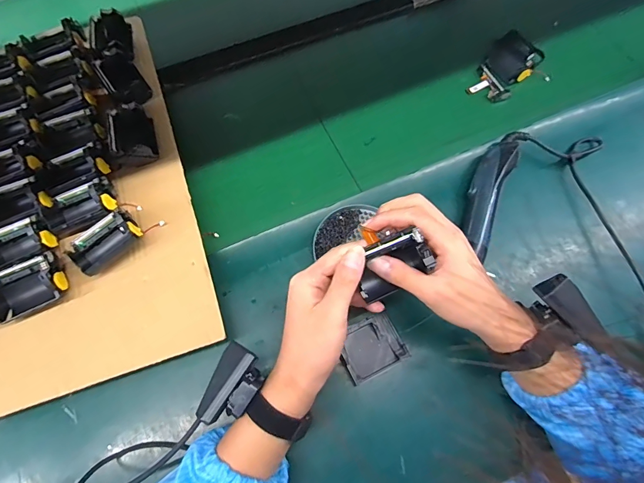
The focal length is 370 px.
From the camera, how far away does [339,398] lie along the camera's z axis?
420mm

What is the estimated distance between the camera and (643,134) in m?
0.548

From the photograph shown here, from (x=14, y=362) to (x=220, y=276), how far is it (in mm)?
223

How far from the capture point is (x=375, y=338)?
43.6cm

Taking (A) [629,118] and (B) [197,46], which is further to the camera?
(B) [197,46]

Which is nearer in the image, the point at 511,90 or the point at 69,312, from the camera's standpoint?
the point at 69,312

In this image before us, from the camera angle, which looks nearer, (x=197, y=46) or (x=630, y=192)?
(x=630, y=192)

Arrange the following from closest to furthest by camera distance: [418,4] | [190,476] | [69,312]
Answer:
[190,476] → [69,312] → [418,4]

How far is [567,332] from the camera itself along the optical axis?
34.2 cm

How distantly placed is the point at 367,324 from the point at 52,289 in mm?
334

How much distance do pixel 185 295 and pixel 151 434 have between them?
0.155m

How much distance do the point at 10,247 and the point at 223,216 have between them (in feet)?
0.788

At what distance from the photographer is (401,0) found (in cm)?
64.2

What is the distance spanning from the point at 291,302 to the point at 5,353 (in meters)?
0.305

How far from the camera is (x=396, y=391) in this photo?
425 mm

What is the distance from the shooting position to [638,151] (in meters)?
0.541

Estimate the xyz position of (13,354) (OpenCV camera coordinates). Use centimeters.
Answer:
(-31.9, 11.6, 36.5)

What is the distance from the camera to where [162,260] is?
0.410 metres

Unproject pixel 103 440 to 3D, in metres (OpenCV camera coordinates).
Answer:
(-0.240, 0.218, 0.393)

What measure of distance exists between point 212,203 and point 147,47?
0.803 feet

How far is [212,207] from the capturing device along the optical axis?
1.624 ft

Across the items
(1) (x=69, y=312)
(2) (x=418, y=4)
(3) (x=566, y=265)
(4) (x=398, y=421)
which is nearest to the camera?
(1) (x=69, y=312)

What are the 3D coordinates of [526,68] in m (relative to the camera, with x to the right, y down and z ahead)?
(0.299, -0.254, 0.564)
